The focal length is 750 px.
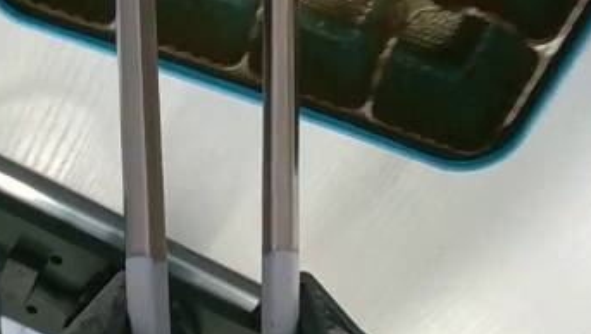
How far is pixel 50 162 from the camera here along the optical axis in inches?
13.07

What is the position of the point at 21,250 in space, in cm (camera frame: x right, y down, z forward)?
(-13.5, 4.1, 35.4)

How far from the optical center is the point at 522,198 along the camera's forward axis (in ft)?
1.060

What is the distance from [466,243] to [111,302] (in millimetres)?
244

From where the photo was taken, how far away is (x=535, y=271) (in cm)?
34.3

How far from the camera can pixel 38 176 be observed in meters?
0.336

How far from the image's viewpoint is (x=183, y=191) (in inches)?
13.18

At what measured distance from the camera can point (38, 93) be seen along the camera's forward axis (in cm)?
31.3

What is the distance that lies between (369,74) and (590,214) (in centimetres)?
13.5

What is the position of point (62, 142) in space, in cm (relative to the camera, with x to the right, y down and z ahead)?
(-10.4, -1.1, 32.5)

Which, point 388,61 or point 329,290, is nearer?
point 388,61

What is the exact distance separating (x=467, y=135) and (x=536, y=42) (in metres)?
0.038

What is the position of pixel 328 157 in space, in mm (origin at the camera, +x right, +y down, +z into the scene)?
(13, -4, 319)

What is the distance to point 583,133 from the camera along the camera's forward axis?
1.000 ft

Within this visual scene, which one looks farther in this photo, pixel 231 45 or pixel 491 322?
pixel 491 322

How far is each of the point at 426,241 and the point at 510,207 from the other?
0.039 m

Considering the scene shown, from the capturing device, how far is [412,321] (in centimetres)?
36.6

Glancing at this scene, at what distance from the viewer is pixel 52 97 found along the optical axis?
12.32 inches

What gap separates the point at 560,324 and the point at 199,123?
0.637ft

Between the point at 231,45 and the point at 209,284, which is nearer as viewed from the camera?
the point at 231,45

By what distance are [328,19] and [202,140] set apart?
93 mm
